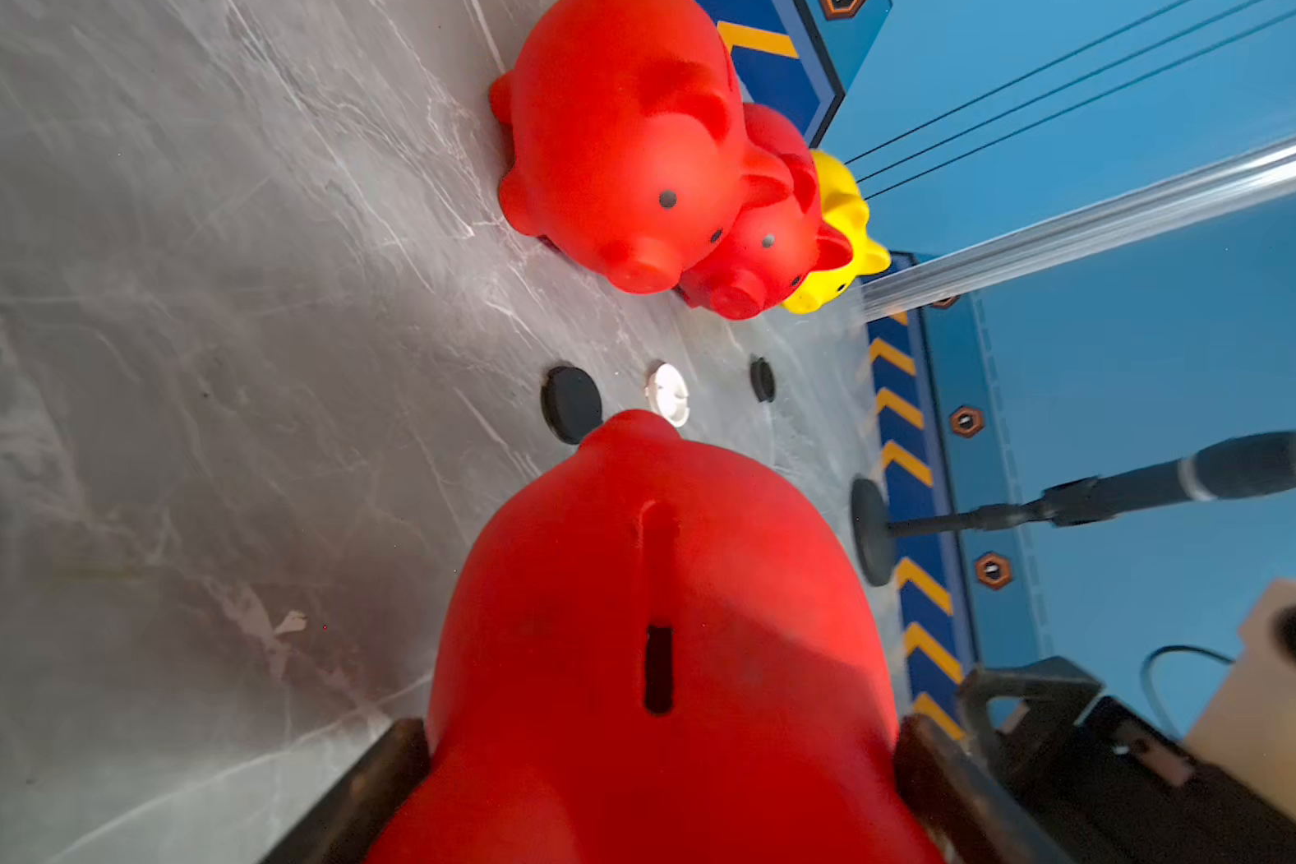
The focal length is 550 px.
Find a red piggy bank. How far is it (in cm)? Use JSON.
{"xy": [637, 171], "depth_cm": 20.9}
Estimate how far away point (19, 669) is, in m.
0.114
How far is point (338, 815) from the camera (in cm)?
7.0
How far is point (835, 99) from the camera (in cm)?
60.6
